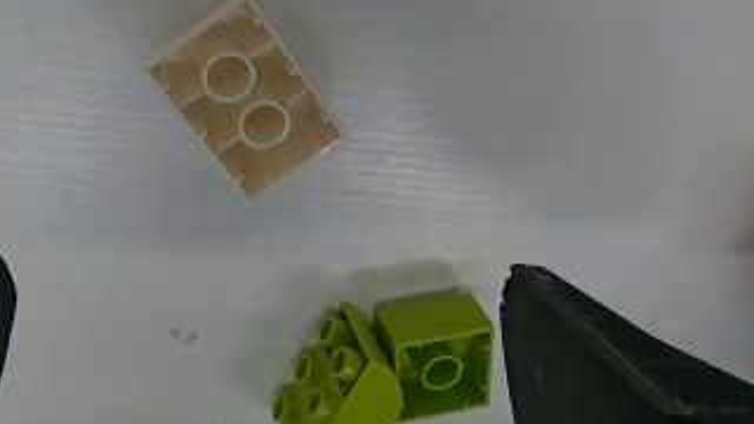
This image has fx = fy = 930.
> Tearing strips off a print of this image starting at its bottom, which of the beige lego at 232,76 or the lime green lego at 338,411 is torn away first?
the lime green lego
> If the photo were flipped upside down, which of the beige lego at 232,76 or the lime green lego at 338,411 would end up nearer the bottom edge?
the beige lego
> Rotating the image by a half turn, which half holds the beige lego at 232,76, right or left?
right
